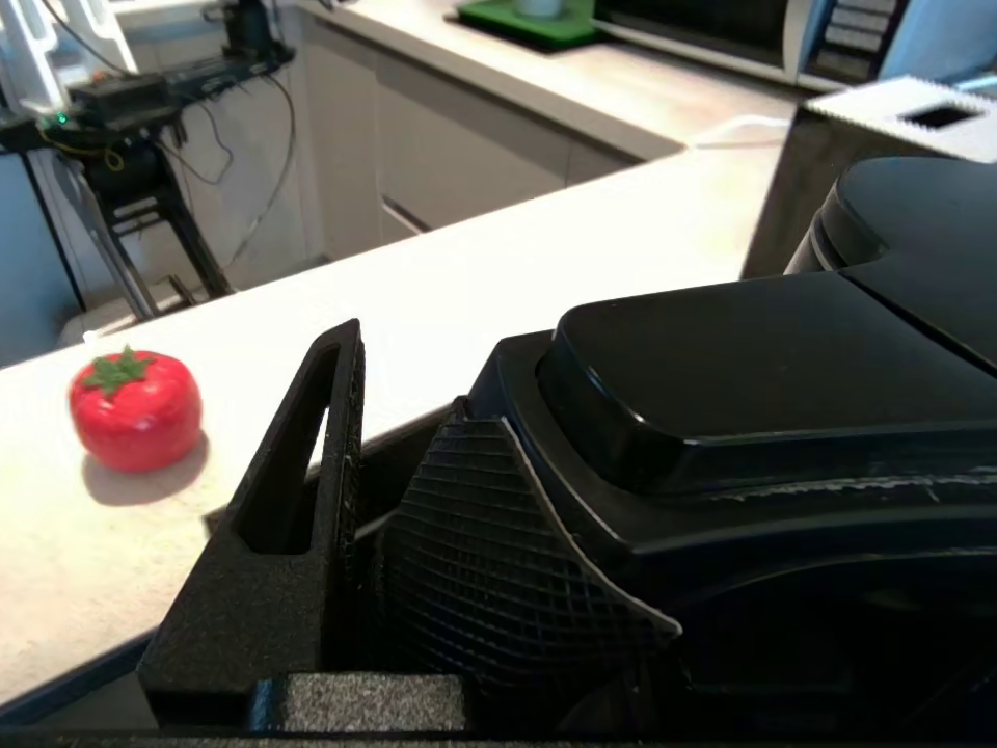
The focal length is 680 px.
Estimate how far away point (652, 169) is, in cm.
74.9
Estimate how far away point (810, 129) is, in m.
0.488
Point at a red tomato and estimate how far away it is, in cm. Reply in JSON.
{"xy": [135, 401], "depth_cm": 40.0}
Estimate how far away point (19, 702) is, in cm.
31.1
